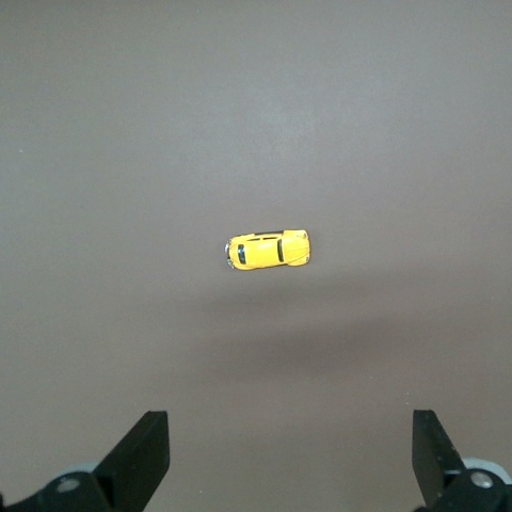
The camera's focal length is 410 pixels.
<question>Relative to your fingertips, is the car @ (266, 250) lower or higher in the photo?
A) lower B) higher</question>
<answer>B</answer>
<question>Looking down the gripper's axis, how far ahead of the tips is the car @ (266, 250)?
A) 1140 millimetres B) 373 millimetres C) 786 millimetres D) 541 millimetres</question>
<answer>B</answer>
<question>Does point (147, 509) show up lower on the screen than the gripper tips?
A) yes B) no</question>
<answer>A</answer>
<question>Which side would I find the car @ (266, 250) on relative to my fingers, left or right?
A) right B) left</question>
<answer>B</answer>
